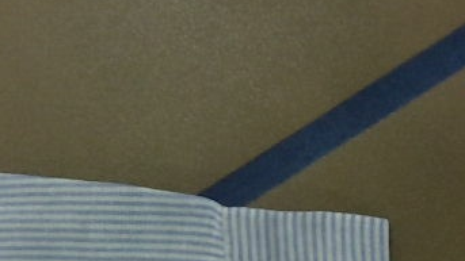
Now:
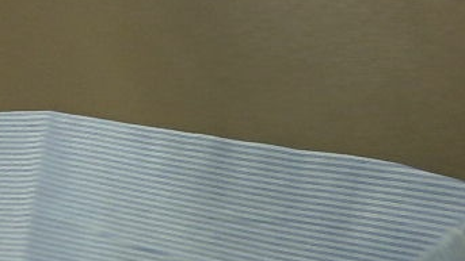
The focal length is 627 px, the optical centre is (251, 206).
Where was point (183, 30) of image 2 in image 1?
out of view
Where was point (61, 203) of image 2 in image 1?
out of view
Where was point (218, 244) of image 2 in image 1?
out of view
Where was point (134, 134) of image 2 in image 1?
out of view
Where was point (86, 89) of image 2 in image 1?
out of view
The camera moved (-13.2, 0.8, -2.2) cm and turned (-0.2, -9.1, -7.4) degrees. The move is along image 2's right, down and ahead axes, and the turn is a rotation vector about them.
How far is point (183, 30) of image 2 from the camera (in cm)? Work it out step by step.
Match in image 1: out of view, so can't triangulate
Depth by eye ≈ 26.8 cm
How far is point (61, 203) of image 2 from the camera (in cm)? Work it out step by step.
Match in image 1: out of view, so can't triangulate
Depth by eye ≈ 27.6 cm
